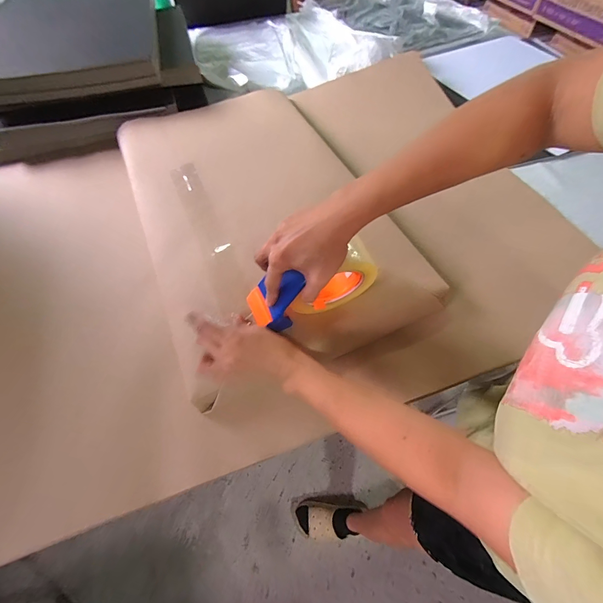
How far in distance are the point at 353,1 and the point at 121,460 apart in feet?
4.63

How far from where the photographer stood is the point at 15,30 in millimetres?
908

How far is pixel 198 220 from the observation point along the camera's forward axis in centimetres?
51.9

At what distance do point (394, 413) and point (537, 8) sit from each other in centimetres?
195.8

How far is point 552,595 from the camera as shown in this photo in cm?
18.1

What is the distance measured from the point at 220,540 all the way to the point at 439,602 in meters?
0.66

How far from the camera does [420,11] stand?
96.8cm

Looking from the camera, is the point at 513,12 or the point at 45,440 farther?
the point at 513,12

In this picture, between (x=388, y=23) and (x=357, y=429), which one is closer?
(x=357, y=429)

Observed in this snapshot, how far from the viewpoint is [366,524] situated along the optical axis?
90.0 cm

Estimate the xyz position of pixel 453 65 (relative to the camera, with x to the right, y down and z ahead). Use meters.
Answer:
(0.442, -0.686, 0.910)

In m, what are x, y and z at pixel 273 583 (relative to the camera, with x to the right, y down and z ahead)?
(-0.081, 0.830, 0.920)

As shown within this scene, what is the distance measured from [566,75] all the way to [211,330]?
381 millimetres

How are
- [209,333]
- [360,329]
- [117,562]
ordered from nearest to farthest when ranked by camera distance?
[209,333] → [360,329] → [117,562]

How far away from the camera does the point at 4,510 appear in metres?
0.37

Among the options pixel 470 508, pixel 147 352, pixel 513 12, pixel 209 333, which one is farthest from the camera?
pixel 513 12

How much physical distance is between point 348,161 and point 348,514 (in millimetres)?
986

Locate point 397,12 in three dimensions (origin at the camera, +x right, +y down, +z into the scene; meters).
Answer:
(0.301, -0.910, 0.984)

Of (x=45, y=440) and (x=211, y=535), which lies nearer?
(x=45, y=440)

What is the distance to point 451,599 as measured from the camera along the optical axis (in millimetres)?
884

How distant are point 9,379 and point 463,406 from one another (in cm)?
69.7

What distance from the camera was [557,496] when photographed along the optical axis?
0.19 meters

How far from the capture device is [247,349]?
13.78 inches
